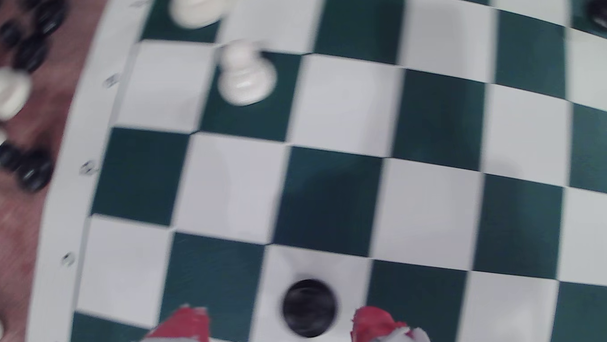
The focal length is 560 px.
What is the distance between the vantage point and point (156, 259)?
20.1 cm

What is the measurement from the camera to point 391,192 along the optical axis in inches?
7.91

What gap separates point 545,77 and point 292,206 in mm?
118

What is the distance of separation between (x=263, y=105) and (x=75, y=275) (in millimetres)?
101

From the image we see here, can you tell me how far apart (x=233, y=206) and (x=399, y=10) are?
104 millimetres

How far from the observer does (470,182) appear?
200 mm

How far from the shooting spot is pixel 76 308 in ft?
0.65

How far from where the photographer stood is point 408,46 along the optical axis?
0.21 metres

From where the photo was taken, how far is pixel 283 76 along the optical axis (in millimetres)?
213

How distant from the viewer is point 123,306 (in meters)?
0.20

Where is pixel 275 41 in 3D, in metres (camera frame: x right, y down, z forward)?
(-0.011, -0.052, 0.216)

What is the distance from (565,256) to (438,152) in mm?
66

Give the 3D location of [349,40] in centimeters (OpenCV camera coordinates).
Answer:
(1.8, -5.2, 21.5)

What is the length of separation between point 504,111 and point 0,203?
0.713 ft

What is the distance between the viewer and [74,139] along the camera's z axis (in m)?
0.21

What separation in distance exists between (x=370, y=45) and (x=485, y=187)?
0.07 metres

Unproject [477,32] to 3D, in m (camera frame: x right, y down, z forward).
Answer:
(0.072, -0.059, 0.213)

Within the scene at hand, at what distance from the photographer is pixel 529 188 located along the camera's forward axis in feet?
0.65
